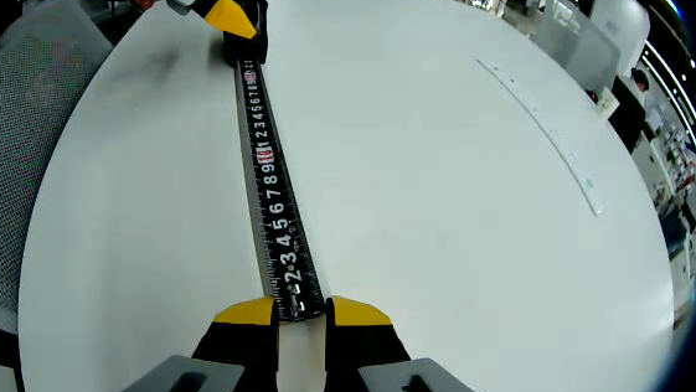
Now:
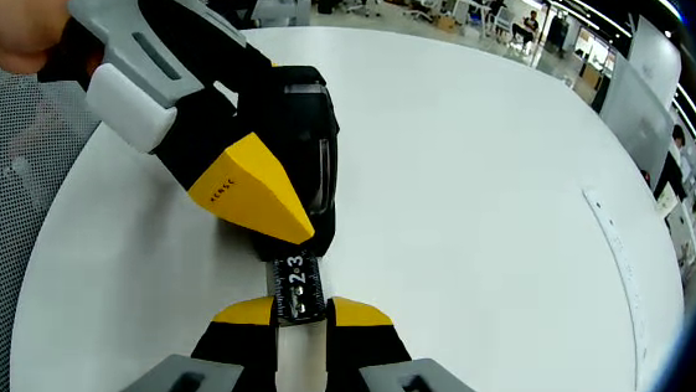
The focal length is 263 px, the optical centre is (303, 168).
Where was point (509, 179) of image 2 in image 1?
[396, 43]
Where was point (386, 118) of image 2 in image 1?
[306, 18]
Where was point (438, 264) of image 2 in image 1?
[331, 66]
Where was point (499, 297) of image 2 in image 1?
[378, 82]
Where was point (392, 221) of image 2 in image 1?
[303, 51]
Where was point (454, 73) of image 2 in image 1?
[370, 0]
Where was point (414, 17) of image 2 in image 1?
out of view
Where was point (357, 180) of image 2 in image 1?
[283, 40]
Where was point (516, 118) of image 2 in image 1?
[419, 22]
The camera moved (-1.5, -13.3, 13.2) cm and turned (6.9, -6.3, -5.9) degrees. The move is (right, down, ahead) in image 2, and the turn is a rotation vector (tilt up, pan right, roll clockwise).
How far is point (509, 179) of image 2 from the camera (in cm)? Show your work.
Same point in image 1: (396, 43)
Lens distortion: too large to triangulate
Depth by eye ≈ 19.7 cm
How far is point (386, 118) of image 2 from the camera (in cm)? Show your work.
Same point in image 1: (306, 18)
Lens distortion: too large to triangulate
Depth by eye ≈ 24.7 cm
